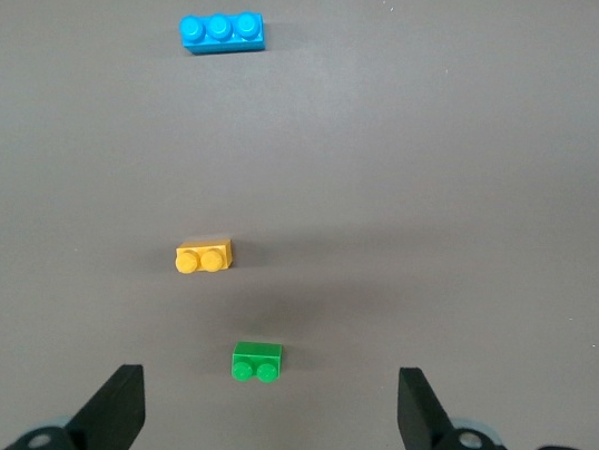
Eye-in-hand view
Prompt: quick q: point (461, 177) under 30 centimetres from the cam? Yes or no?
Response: no

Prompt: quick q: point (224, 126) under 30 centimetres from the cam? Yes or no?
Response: no

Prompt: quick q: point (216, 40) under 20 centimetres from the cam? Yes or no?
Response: no

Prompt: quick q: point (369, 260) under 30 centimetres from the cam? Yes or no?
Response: no

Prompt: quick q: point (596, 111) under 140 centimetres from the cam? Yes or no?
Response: yes

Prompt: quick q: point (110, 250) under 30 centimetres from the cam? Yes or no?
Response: no

